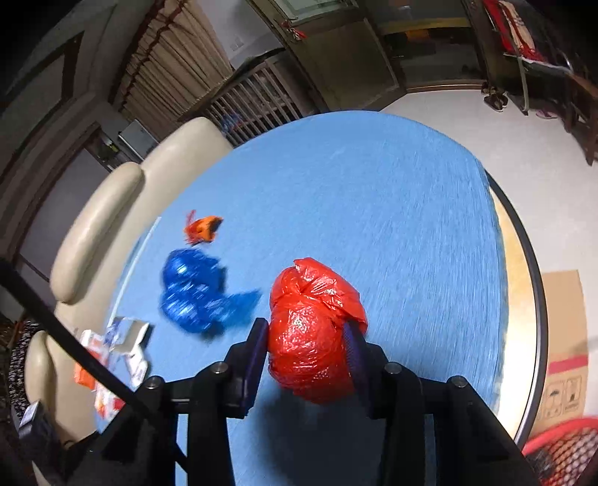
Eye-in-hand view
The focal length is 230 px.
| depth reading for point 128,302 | 40.5 centimeters |
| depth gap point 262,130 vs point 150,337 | 165.8 centimeters |
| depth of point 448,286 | 12.1 centimeters |
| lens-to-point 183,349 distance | 21.5 centimeters |
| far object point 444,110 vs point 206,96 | point 206,96 |
